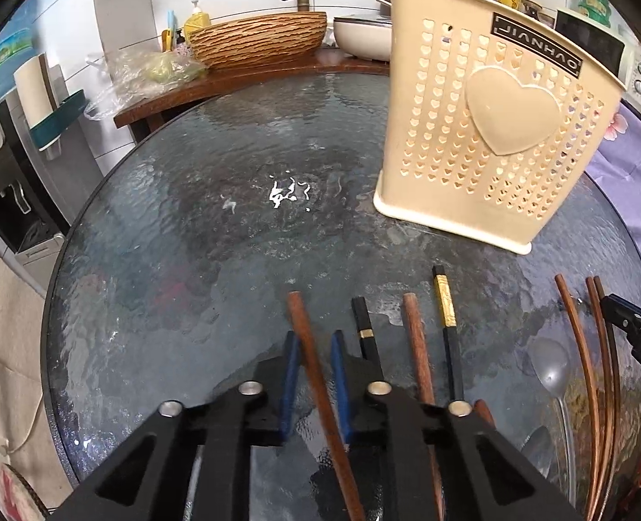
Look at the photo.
Is it the cream utensil holder at pixel (490, 136) or pixel (274, 52) that's farther from the camera? Pixel (274, 52)
Hey, which is nearer the camera, pixel (172, 287) or pixel (498, 401)? Pixel (498, 401)
closer to camera: pixel (288, 73) or pixel (437, 133)? Pixel (437, 133)
